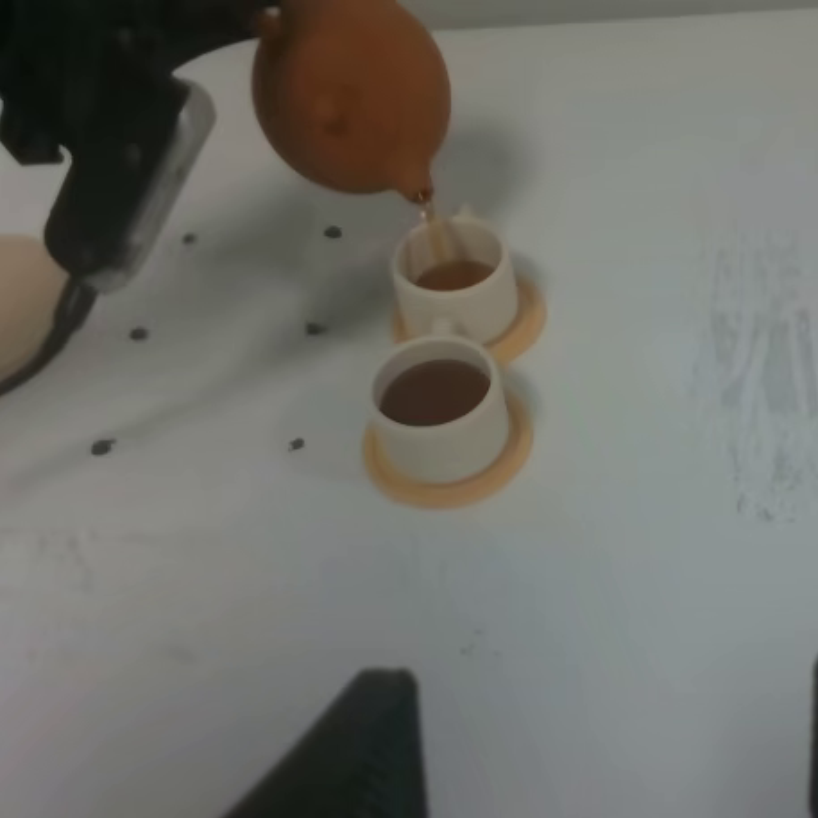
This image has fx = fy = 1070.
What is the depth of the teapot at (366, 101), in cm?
39.6
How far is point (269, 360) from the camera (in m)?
0.516
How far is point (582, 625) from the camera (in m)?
0.406
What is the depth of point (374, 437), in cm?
46.8
